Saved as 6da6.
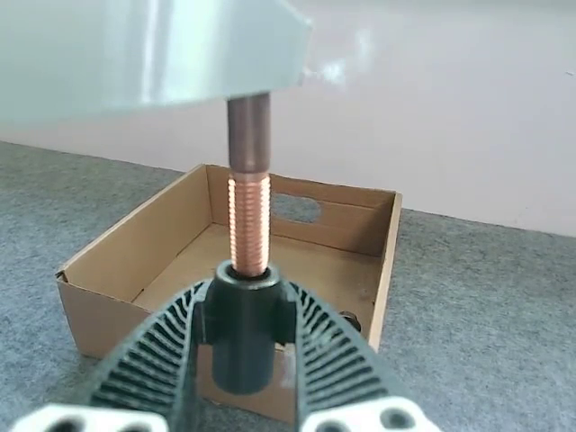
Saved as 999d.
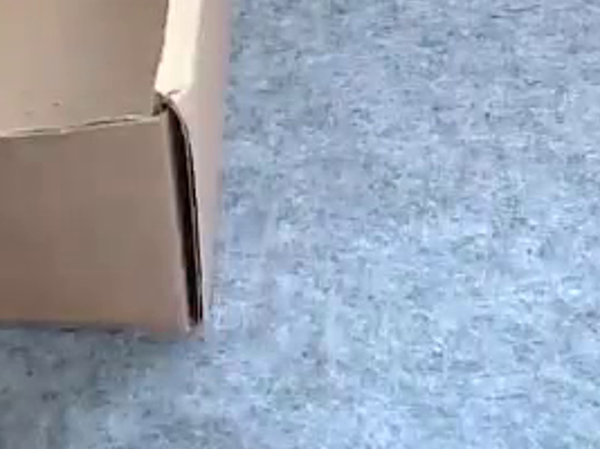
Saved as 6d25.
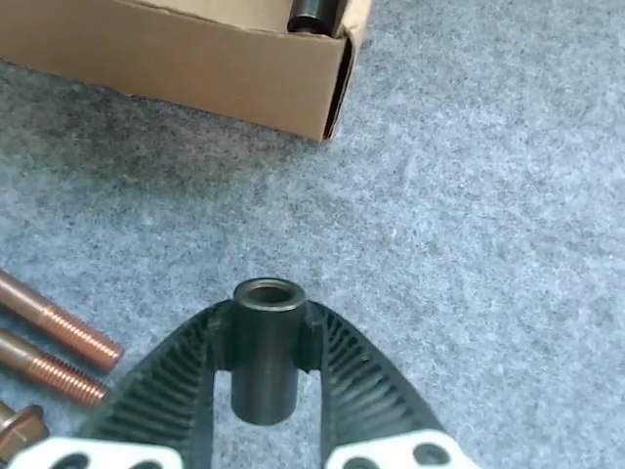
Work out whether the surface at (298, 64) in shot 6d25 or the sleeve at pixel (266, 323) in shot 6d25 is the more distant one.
surface at (298, 64) in shot 6d25
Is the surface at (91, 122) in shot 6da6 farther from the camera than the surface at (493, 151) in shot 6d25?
Yes
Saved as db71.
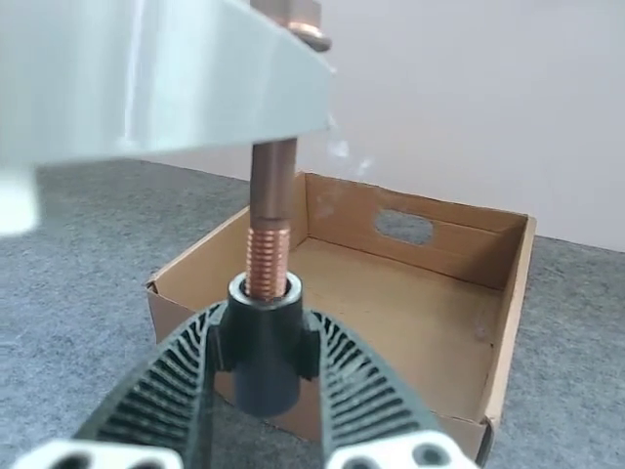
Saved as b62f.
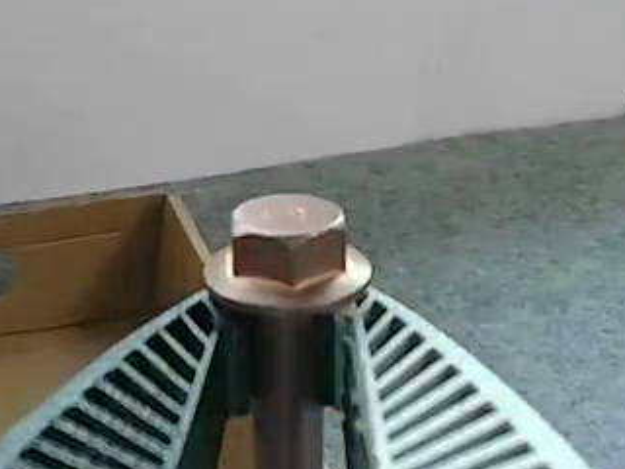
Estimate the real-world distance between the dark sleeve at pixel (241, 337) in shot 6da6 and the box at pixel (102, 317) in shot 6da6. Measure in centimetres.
16.4
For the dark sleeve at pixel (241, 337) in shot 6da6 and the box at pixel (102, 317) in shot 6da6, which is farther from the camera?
box
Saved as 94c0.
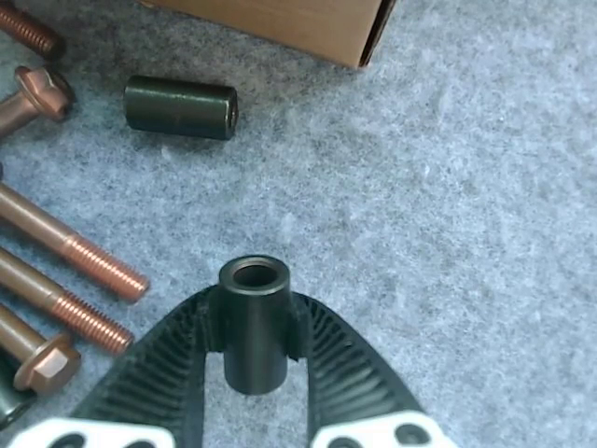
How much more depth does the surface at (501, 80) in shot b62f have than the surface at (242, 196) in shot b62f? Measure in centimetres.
8.6
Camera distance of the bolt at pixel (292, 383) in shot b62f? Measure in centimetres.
11.4
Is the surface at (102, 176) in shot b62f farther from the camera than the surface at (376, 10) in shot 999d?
Yes
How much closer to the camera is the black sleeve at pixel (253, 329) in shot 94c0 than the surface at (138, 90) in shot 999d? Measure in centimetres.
15.2
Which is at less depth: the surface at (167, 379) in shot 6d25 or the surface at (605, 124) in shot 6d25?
surface at (167, 379) in shot 6d25
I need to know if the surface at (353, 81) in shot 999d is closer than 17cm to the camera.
No
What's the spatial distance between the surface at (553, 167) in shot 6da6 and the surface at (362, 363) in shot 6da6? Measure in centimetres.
39.0
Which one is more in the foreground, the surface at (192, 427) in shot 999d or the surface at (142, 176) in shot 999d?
surface at (142, 176) in shot 999d
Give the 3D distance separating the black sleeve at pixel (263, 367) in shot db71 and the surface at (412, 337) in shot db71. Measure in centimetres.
21.3
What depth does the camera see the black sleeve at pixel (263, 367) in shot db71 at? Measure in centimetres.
11.0
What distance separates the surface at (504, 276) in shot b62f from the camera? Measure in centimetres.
49.6
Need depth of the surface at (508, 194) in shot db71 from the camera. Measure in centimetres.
42.1
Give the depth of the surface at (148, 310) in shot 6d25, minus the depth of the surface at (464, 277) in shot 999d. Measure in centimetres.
-6.5
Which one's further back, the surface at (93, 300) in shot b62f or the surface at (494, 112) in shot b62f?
surface at (494, 112) in shot b62f
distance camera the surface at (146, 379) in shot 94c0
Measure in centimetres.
8.8
